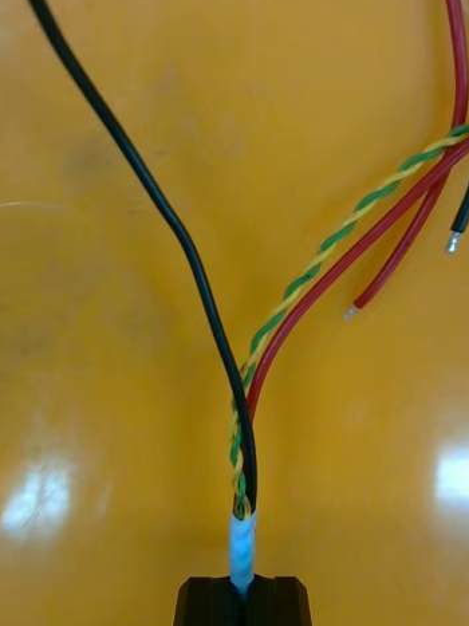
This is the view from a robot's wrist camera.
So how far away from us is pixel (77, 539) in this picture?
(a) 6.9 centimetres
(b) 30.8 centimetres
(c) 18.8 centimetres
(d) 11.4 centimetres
d

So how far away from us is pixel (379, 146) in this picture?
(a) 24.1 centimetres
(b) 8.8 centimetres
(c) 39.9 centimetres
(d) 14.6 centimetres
b

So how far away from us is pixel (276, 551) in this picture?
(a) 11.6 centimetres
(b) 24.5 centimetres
a

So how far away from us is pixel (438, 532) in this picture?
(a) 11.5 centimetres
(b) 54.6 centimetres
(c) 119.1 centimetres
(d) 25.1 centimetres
a

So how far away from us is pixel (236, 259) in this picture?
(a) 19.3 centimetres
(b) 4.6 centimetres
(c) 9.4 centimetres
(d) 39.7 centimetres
c

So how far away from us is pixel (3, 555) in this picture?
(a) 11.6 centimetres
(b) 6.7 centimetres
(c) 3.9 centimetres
a

